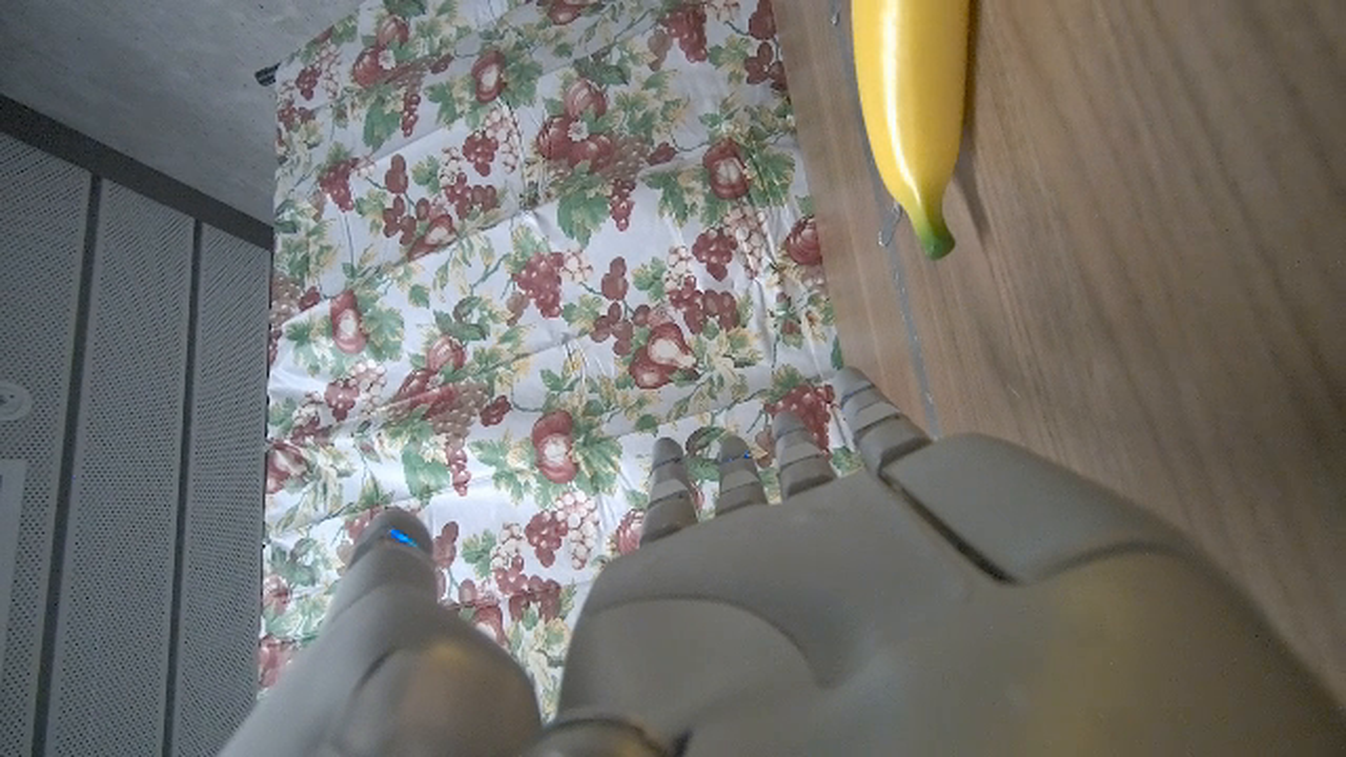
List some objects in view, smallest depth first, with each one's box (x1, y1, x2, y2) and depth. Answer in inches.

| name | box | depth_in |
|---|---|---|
| yellow banana | [852, 0, 970, 259] | 6.6 |
| floral fruit-print tablecloth | [261, 0, 856, 713] | 27.3 |

